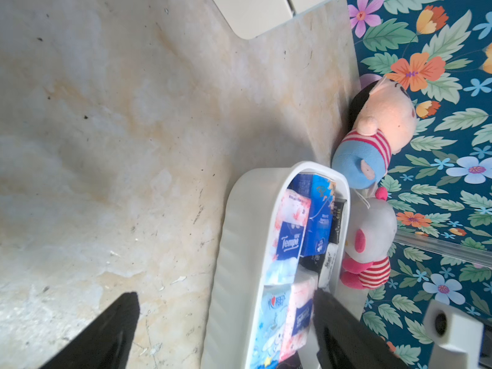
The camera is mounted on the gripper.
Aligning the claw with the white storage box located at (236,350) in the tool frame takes 0.2 inches to the right and 3.1 inches down.
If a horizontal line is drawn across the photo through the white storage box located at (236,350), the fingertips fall above it.
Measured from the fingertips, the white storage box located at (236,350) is 3.2 inches away.
